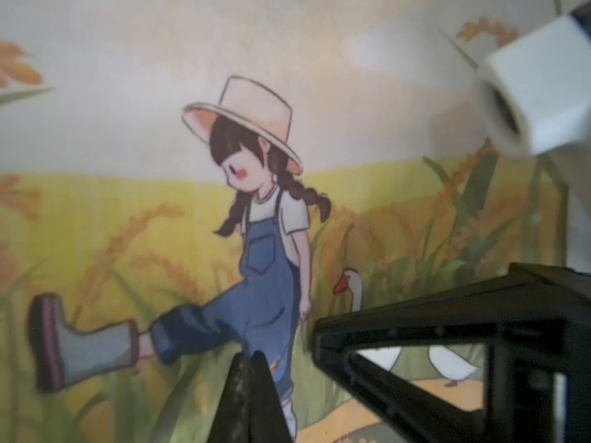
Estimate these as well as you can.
1. Estimate the camera's range to pixel [174, 184]. A rough figure will do. Write numbers in words.
ten centimetres
2. Work out how far pixel [534, 99] is from the camera's viewpoint. A rough figure will do. Write numbers in words.
nine centimetres
3. Estimate how far from the lens pixel [142, 327] is. A rough figure will do. Write numbers in words.
ten centimetres
4. Looking at this photo, what's the depth of pixel [227, 280]? A rough figure will do. Write numbers in words.
twelve centimetres
